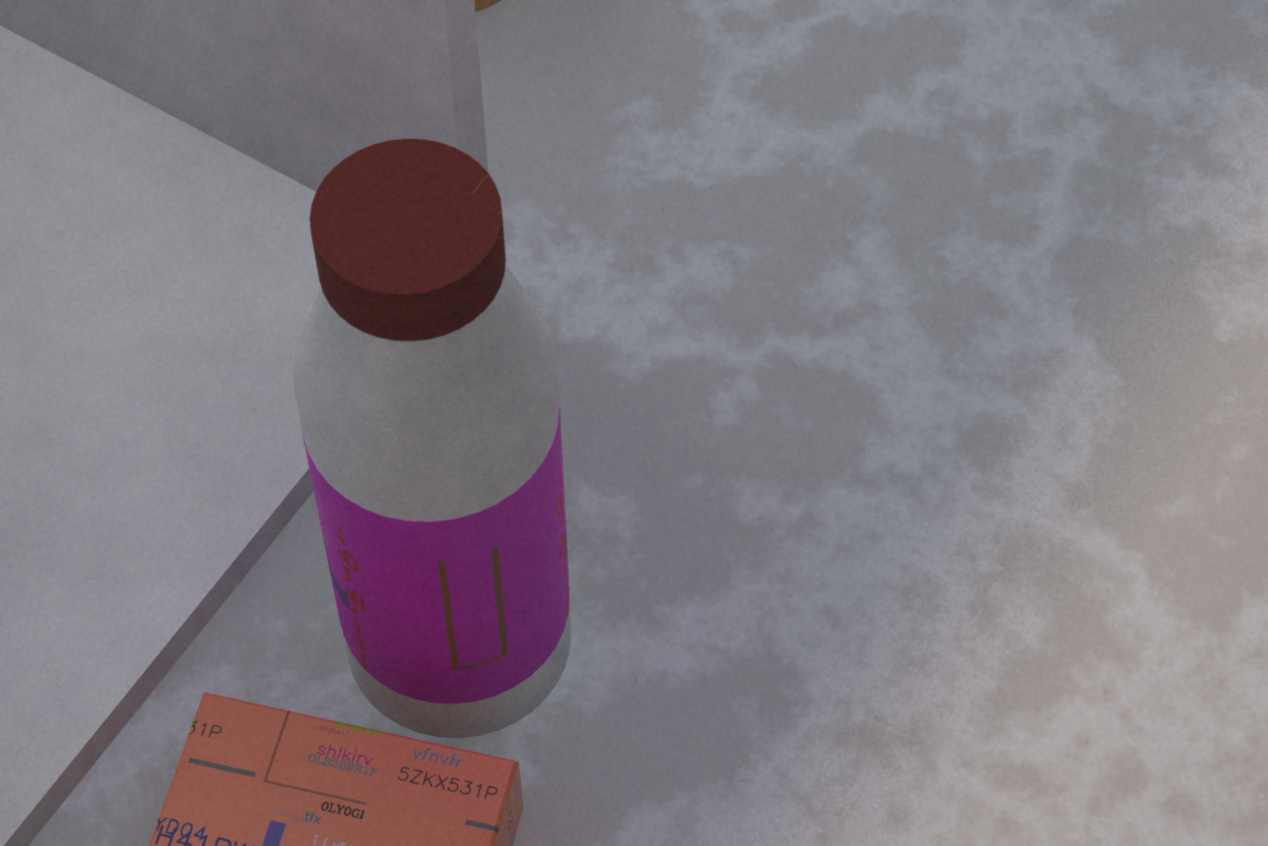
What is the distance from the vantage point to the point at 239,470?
57.1cm

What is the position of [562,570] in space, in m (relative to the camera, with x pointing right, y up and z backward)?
(-0.013, -0.027, -0.527)

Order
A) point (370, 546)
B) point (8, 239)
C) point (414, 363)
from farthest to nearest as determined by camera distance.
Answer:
point (8, 239) → point (370, 546) → point (414, 363)

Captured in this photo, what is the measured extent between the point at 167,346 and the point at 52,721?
0.09m

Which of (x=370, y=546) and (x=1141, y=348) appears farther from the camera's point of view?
(x=1141, y=348)

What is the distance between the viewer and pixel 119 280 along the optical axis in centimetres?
59.6

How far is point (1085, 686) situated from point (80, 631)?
196 millimetres

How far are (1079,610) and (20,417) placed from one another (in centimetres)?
21.7

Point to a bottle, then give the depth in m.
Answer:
(434,444), 0.462 m

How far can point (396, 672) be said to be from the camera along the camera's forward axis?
0.53 m

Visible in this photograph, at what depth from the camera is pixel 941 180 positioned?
62.0cm

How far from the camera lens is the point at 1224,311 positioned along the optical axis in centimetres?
60.1

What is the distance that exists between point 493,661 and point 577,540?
0.174ft

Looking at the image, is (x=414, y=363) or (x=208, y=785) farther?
(x=208, y=785)

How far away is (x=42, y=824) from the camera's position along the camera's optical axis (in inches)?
21.21

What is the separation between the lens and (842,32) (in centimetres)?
64.2

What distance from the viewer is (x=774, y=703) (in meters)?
0.55

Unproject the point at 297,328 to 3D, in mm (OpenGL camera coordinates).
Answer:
(-70, 20, -589)
